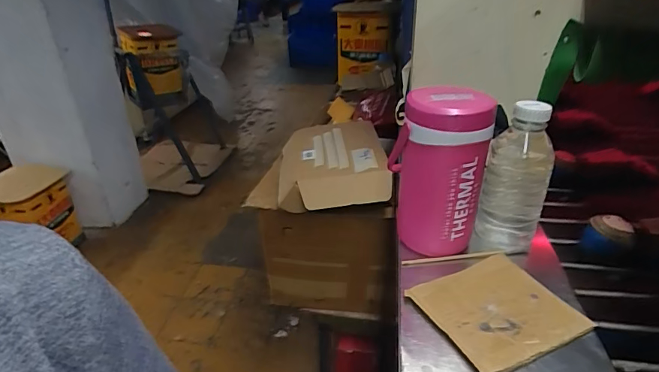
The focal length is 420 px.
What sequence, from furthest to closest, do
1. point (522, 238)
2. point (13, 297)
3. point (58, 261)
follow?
point (522, 238), point (58, 261), point (13, 297)

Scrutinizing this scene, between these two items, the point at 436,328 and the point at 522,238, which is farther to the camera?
the point at 522,238

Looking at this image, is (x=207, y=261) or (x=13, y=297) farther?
(x=207, y=261)

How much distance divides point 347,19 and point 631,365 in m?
1.579

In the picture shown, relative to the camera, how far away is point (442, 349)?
0.488 meters

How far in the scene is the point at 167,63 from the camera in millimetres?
2302

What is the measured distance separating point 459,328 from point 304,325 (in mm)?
1124

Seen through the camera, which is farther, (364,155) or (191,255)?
(191,255)

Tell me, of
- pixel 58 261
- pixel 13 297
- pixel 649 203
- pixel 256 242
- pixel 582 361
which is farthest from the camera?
pixel 256 242

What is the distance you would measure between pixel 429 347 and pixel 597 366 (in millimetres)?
183

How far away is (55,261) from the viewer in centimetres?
17.8

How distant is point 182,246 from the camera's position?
2092 mm

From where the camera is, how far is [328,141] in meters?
1.091

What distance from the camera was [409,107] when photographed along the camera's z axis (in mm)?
568

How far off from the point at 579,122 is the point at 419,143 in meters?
0.838

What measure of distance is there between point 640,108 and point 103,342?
1652 millimetres

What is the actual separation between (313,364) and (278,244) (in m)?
0.623

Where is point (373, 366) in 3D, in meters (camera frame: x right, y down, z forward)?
(0.118, 0.483, 1.119)

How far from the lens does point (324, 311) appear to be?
1.066 metres

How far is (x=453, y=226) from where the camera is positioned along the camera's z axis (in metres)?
0.610

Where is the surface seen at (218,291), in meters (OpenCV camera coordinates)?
(-0.470, 0.446, 1.758)

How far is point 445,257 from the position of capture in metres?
0.637

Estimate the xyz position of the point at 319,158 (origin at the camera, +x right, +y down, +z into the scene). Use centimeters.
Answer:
(-2.5, -6.9, 103.9)
